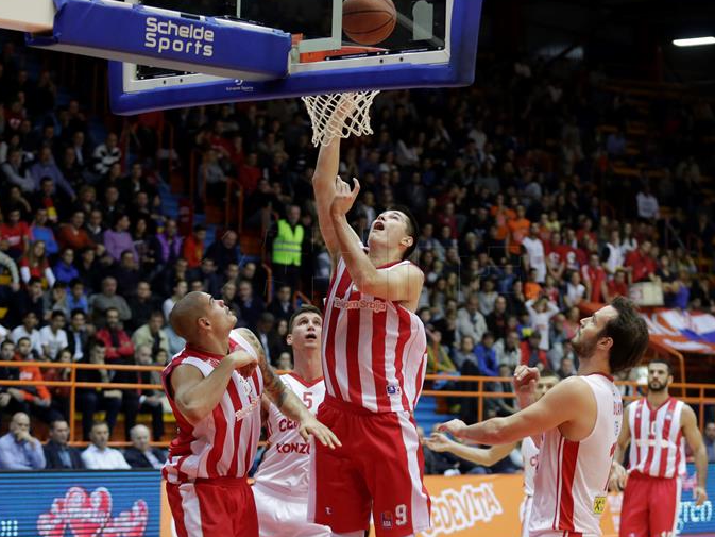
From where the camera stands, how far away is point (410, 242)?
591cm

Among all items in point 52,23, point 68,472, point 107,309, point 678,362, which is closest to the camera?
point 52,23

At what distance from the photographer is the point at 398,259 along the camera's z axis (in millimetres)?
5859

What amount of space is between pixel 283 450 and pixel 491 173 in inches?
474

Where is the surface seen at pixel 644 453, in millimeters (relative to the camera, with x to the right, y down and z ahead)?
(2437, 1571, 10470)

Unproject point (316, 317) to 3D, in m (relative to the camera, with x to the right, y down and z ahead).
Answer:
(-0.24, 0.28, 7.07)

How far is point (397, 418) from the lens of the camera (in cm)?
561

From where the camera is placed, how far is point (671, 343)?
17.7m

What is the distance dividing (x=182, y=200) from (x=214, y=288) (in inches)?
123

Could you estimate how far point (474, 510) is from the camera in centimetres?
1265

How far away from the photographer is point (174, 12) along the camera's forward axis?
227 inches

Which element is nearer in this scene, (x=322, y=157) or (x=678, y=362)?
(x=322, y=157)

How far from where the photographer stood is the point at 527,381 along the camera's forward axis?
18.7 ft

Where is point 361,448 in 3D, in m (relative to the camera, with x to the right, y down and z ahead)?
(0.02, 0.80, 5.52)

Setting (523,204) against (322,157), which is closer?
(322,157)

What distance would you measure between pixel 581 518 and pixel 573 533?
0.07 meters

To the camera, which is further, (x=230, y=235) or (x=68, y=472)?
(x=230, y=235)

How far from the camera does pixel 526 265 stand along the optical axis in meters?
15.4

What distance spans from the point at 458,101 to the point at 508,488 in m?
8.92

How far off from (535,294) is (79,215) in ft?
18.6

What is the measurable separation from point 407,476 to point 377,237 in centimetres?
113

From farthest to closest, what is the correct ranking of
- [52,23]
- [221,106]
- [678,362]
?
[678,362] > [221,106] > [52,23]

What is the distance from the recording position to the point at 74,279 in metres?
12.6
